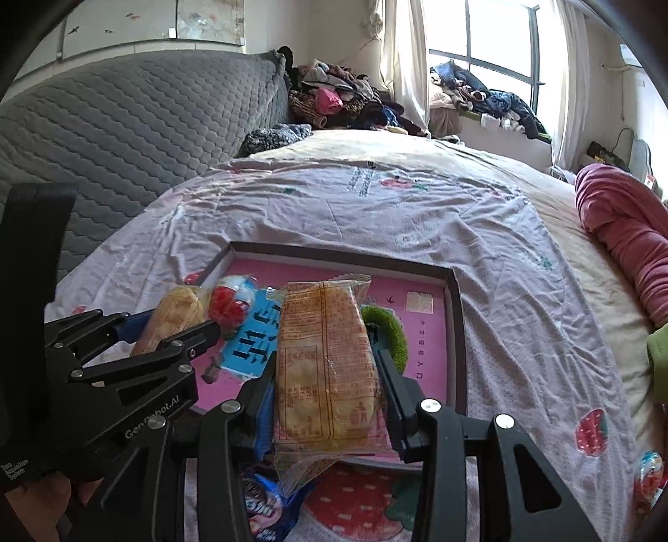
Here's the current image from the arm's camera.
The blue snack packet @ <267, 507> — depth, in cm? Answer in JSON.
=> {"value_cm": 12.6}
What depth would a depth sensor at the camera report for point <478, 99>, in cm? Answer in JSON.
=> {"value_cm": 165.8}
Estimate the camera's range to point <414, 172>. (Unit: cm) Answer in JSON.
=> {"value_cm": 61.7}
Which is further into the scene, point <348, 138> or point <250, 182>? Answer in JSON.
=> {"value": "point <348, 138>"}
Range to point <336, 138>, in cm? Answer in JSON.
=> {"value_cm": 108.6}
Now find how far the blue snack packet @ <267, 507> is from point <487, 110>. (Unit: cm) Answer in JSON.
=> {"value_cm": 288.8}
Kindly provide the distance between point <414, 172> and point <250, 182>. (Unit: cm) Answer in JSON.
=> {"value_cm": 43.1}
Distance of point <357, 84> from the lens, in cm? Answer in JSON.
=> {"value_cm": 140.8}
